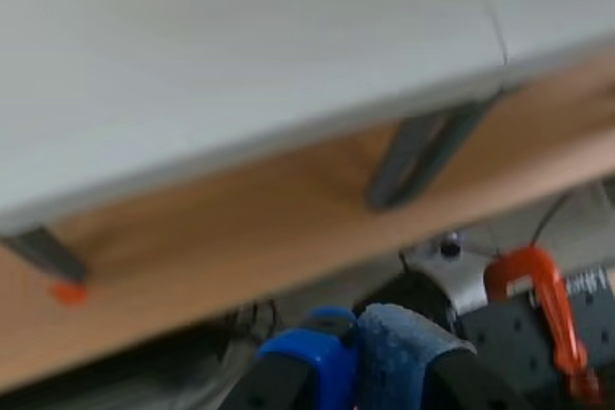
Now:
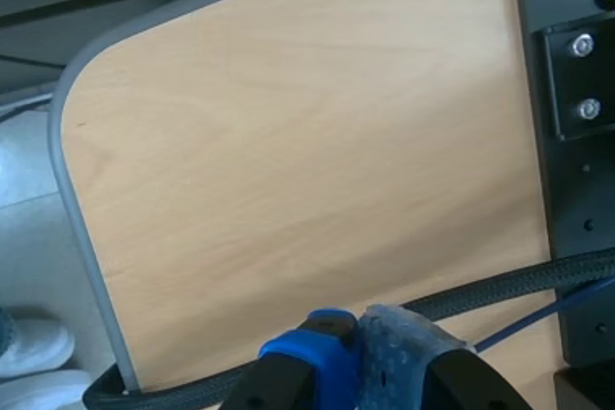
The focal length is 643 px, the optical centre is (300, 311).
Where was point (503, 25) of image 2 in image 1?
out of view
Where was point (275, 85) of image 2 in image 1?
out of view
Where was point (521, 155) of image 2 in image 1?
out of view
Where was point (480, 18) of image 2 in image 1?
out of view
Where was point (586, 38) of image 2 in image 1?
out of view
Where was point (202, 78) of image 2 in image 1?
out of view
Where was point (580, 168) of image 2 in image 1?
out of view
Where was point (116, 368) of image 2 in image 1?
out of view
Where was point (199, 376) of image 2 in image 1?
out of view
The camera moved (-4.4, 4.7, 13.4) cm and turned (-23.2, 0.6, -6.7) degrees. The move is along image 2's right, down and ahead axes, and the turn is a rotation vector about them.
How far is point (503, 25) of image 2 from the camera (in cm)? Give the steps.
In image 1: out of view, so can't triangulate
Depth by eye ≈ 30.9 cm
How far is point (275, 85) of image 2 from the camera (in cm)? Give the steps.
In image 1: out of view, so can't triangulate
Depth by eye ≈ 30.5 cm
